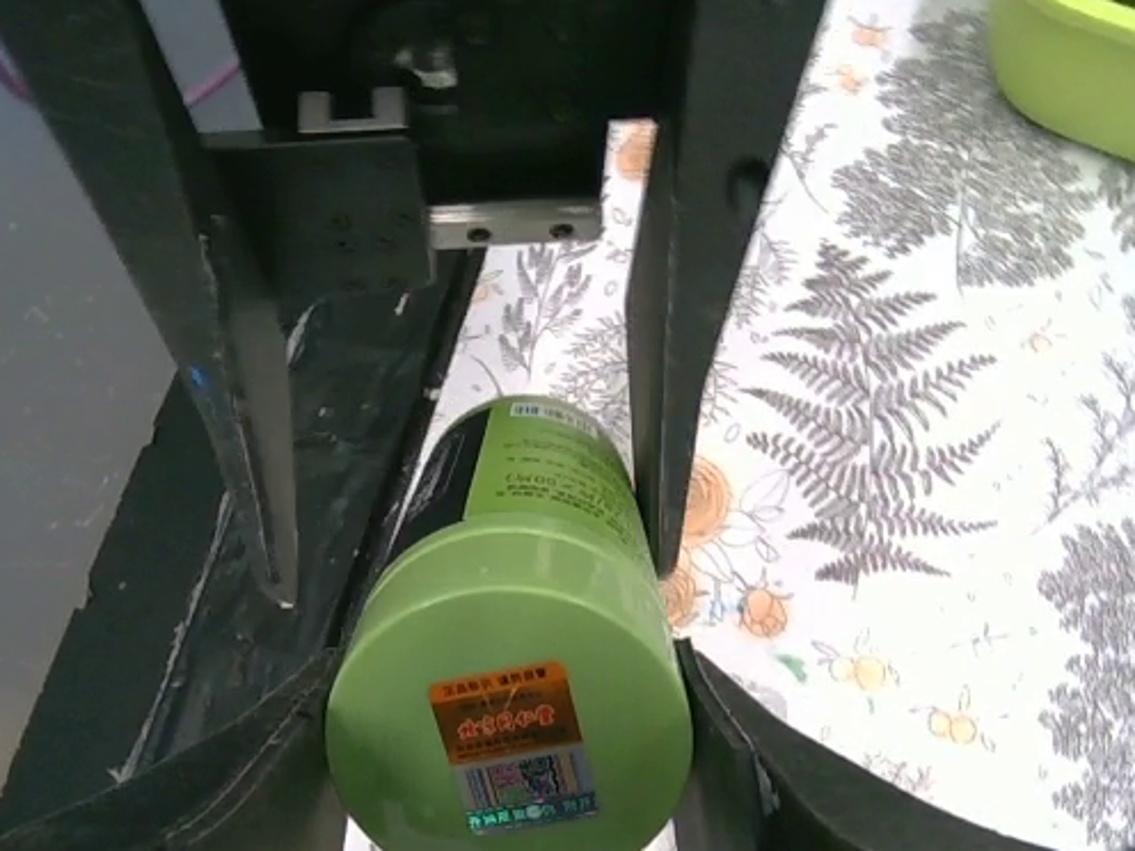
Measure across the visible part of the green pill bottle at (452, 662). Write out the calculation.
Actual span: about 4.5 cm
Edge pixels: (332, 693), (663, 610)
Span in pixels = sqrt((663 - 332)^2 + (693 - 610)^2) = 341 px
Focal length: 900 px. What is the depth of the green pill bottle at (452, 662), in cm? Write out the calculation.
Distance from the camera = focal length * actual span / span in pixels = 900 * 4.5 / 341 = 11.9 cm
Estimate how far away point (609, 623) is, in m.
0.111
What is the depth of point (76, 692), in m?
0.380
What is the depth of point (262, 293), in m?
0.189
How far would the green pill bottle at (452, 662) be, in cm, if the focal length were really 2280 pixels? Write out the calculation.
Distance from the camera = focal length * actual span / span in pixels = 2280 * 4.5 / 341 = 30.1 cm
